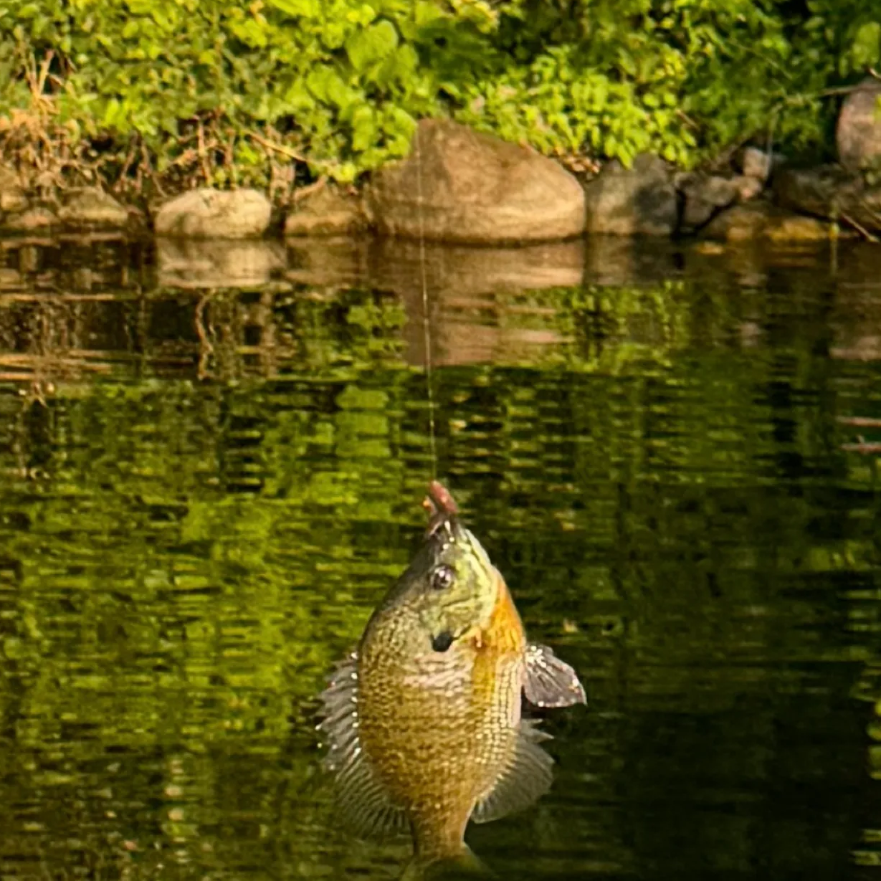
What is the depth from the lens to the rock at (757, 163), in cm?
2139.1
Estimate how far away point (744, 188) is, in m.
21.219
